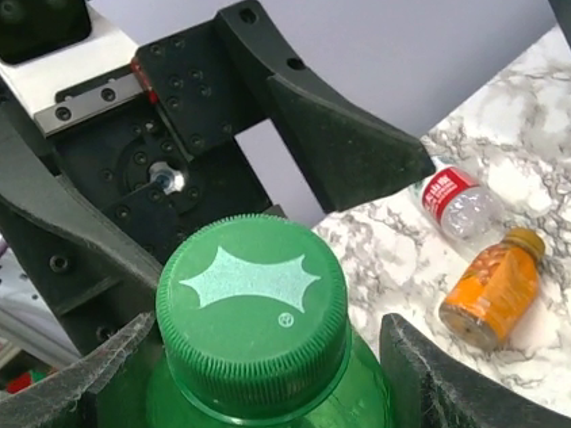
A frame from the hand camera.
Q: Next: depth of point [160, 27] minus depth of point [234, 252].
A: Seen from the camera, point [160, 27] lies further off than point [234, 252] by about 562 mm.
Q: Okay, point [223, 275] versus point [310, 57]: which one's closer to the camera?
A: Checking point [223, 275] against point [310, 57], the one with less depth is point [223, 275].
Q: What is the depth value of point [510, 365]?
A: Seen from the camera, point [510, 365] lies at a depth of 468 mm.
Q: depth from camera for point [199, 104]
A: Along the camera's viewing axis, point [199, 104] is 231 mm out.
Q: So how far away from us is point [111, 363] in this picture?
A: Point [111, 363] lies at roughly 105 mm from the camera.
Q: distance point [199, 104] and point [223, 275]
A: Point [199, 104] and point [223, 275] sit about 137 mm from each other.
